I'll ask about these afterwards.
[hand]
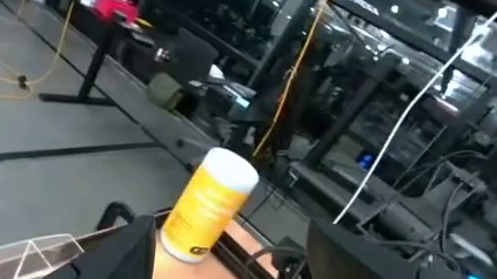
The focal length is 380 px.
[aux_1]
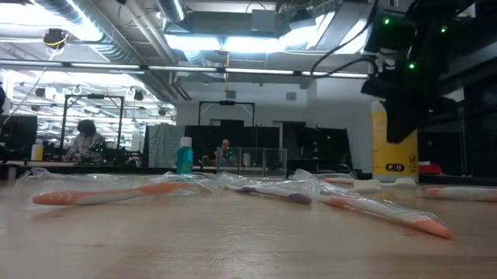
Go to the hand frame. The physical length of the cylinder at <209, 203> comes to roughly 23.2 centimetres.
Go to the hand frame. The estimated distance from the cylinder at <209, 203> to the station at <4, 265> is 35.0 centimetres.
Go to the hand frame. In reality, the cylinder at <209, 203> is 10.4 centimetres wide.
